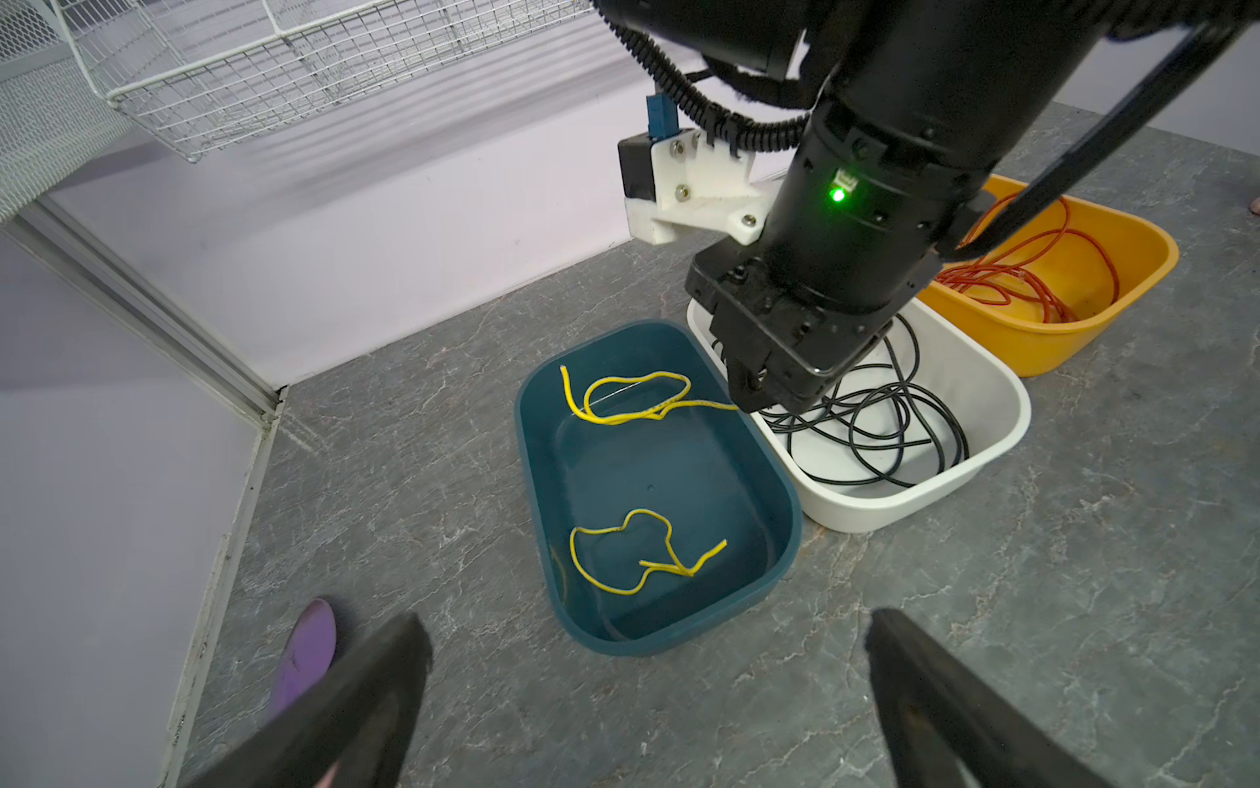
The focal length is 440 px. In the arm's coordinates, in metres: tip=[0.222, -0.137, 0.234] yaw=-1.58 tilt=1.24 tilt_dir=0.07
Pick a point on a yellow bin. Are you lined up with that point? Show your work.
Yellow bin: pixel (1034, 346)
Going straight down, the gripper lands at: (715, 767)
Gap right in the picture ≈ 0.267 m
Gap up in the picture ≈ 0.216 m
Picture right, in the arm's axes = (cos(yaw), sin(yaw)) = (cos(-1.58), sin(-1.58)) = (-0.009, -1.000)
Picture up, in the arm's axes = (-sin(yaw), cos(yaw)) = (1.000, -0.009)
Move = gap right × picture right + gap up × picture up = 0.267 × (-0.009, -1.000) + 0.216 × (1.000, -0.009) = (0.214, -0.269) m
Goal = tip + move = (0.222, -0.137) + (0.214, -0.269) = (0.436, -0.406) m
Distance to move = √(0.214² + (-0.269)²) = 0.344 m
Lined up (within 0.02 m)? 0.344 ≥ 0.02, so no
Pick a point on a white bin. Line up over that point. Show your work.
White bin: pixel (965, 373)
Going straight down, the gripper lands at: (715, 767)
Gap right in the picture ≈ 0.212 m
Gap up in the picture ≈ 0.201 m
Picture right, in the arm's axes = (cos(yaw), sin(yaw)) = (cos(-1.58), sin(-1.58)) = (-0.009, -1.000)
Picture up, in the arm's axes = (-sin(yaw), cos(yaw)) = (1.000, -0.009)
Move = gap right × picture right + gap up × picture up = 0.212 × (-0.009, -1.000) + 0.201 × (1.000, -0.009) = (0.199, -0.214) m
Goal = tip + move = (0.222, -0.137) + (0.199, -0.214) = (0.421, -0.351) m
Distance to move = √(0.199² + (-0.214)²) = 0.292 m
Lined up to begin with (within 0.02 m)? 0.292 ≥ 0.02, so no
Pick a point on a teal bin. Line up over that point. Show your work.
Teal bin: pixel (693, 466)
Going straight down, the gripper lands at: (715, 767)
Gap right in the picture ≈ 0.006 m (as if seen from straight overhead; perspective puts the point's pixel left of the landing spot)
Gap up in the picture ≈ 0.186 m
Picture right, in the arm's axes = (cos(yaw), sin(yaw)) = (cos(-1.58), sin(-1.58)) = (-0.009, -1.000)
Picture up, in the arm's axes = (-sin(yaw), cos(yaw)) = (1.000, -0.009)
Move = gap right × picture right + gap up × picture up = 0.006 × (-0.009, -1.000) + 0.186 × (1.000, -0.009) = (0.186, -0.008) m
Goal = tip + move = (0.222, -0.137) + (0.186, -0.008) = (0.408, -0.145) m
Distance to move = √(0.186² + (-0.008)²) = 0.186 m
Lined up to begin with (within 0.02 m)? 0.186 ≥ 0.02, so no
